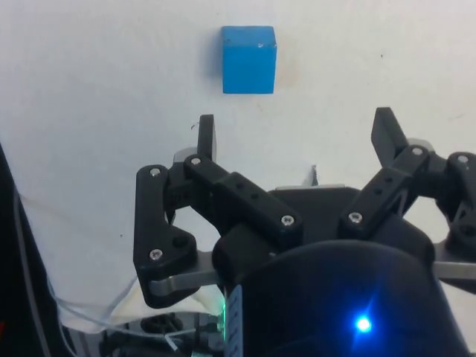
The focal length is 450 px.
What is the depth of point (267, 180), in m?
0.578
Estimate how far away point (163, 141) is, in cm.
54.1
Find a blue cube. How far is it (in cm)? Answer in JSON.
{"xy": [249, 60], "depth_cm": 42.4}
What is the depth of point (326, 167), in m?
0.566
